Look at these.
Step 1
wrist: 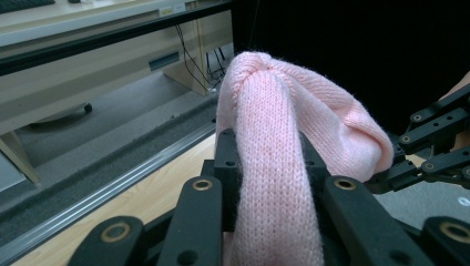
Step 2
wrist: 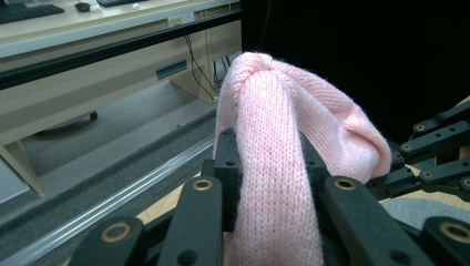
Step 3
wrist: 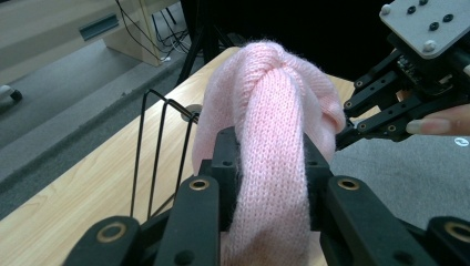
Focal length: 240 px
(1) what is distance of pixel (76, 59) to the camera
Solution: About 1.69 m
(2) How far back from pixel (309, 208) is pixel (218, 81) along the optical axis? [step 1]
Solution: About 1.91 m
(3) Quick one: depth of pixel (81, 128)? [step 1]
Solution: About 1.56 m
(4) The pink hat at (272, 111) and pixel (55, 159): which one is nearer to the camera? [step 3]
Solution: The pink hat at (272, 111)
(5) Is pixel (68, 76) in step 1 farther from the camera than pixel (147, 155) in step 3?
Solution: Yes
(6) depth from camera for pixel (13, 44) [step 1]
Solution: About 0.92 m
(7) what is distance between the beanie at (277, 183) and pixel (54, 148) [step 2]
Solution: About 1.77 m
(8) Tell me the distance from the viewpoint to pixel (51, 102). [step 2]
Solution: About 1.08 m
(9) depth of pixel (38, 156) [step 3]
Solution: About 1.13 m
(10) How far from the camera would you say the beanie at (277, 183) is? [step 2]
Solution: About 0.08 m
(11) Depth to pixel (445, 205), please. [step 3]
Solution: About 0.32 m
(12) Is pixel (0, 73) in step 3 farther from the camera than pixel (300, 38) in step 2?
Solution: No
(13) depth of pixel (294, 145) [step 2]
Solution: About 0.08 m
